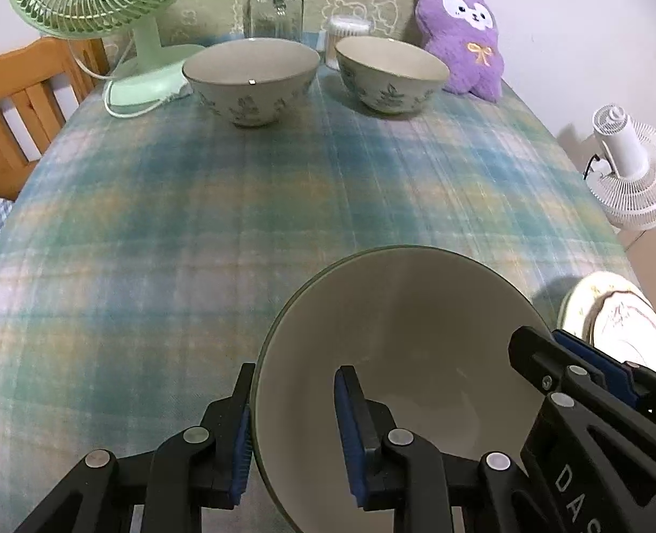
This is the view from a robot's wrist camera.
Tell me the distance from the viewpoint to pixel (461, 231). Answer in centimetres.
25.8 centimetres

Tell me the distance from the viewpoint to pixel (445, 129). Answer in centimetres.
34.6 centimetres

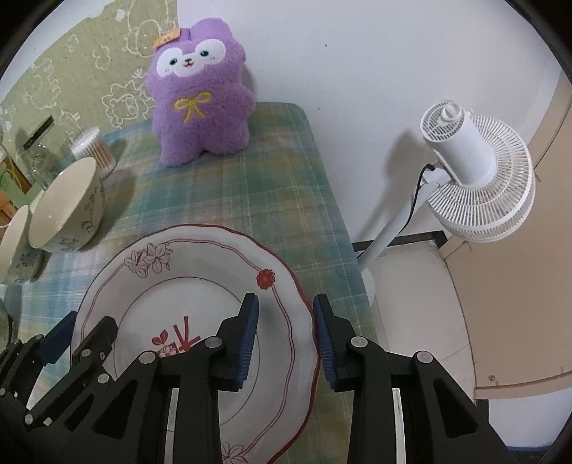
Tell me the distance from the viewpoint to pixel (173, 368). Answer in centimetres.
6.3 centimetres

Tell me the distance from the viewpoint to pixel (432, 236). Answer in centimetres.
101.9 centimetres

